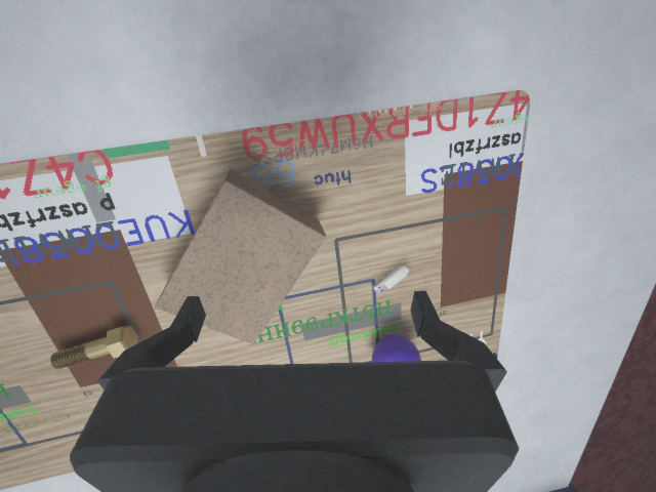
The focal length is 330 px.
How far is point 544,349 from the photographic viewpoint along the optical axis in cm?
43.9

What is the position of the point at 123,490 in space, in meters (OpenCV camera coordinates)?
(-0.060, 0.072, 0.097)

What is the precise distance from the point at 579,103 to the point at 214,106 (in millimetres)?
329

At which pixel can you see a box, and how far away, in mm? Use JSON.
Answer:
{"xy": [243, 258], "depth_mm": 260}

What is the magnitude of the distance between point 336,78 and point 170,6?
12.4cm

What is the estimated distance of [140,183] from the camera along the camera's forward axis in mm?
265

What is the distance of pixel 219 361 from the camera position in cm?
34.8

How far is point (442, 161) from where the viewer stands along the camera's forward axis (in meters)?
0.305

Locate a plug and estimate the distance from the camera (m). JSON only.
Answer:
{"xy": [391, 279], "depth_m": 0.336}

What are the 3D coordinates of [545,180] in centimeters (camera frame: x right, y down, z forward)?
(22.2, -6.6, 33.6)

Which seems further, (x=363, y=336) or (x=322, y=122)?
(x=363, y=336)

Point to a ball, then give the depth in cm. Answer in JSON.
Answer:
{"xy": [396, 350], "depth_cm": 33.9}

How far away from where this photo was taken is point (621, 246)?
0.392 m

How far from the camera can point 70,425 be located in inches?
13.57

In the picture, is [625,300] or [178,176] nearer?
[178,176]

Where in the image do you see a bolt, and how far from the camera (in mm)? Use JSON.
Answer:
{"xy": [96, 347], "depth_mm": 294}

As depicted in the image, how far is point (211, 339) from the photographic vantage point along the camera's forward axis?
33.5 cm

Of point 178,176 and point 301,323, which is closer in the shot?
point 178,176

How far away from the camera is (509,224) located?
1.142 ft

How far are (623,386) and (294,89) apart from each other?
102.70 inches

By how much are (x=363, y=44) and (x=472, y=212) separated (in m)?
0.187
